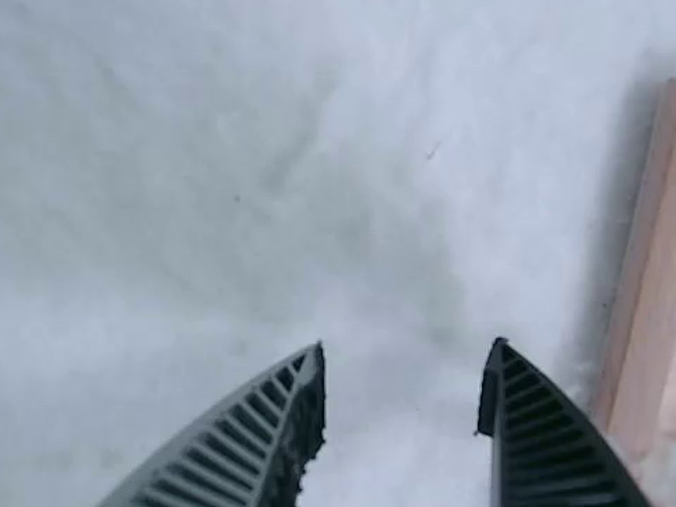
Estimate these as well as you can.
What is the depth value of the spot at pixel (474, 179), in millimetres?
125 mm
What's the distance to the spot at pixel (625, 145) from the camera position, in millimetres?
123 mm
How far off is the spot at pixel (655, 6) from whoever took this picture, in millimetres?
116 mm
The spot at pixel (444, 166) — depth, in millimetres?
124 mm
